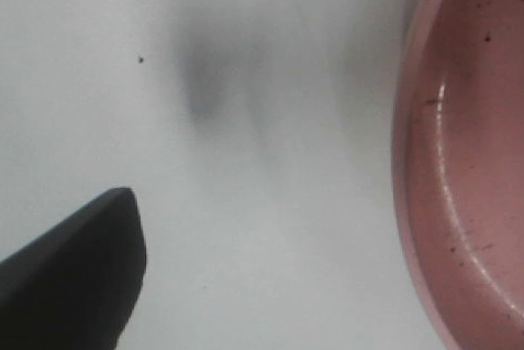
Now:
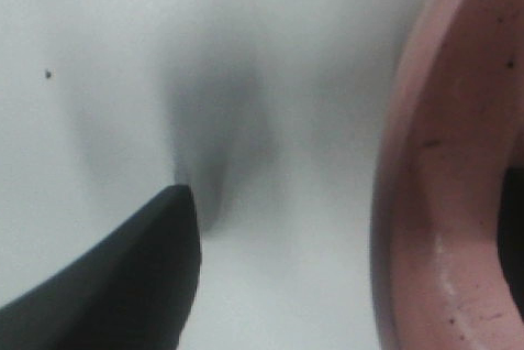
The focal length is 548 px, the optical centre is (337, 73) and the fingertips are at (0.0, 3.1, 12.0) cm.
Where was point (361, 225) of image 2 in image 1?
[385, 168]
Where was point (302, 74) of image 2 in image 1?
[335, 59]
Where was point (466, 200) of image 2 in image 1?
[460, 147]
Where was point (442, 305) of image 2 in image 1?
[445, 236]
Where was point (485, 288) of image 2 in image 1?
[477, 223]
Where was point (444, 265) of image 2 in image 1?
[446, 202]
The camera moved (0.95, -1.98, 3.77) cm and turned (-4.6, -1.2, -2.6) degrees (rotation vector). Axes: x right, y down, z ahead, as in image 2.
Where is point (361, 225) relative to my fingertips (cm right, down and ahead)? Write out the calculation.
In image 1: (385, 168)
Lens distortion: small
Corrected for the turn = (385, 168) rotated by (4.6, 1.2, 2.6) degrees = (393, 126)
Parallax in y = 126 - 225 = -99 px
Pixels from centre = 126 - 73 = 53 px
Depth = (focal length · move down - pixels from centre · move ahead) / parallax = (548 · (-1.98) - 53 · 3.77) / (-99) = (-1085.04 - 199.81) / (-99) = -1284.85 / (-99) = 13.0 cm
Right of the camera = (x - centre x) · depth / focal length = (361 - 337) · 13.0 / 548 = 0.6 cm
Down from the camera = (y - centre y) · depth / focal length = (225 - 73) · 13.0 / 548 = 3.6 cm
From the fingertips = (right, down, depth) - fingertips = (0.6, 3.6, 13.0) - (0.0, 3.1, 12.0) = (0.6, 0.5, 1.0) cm
Between the fingers? maybe
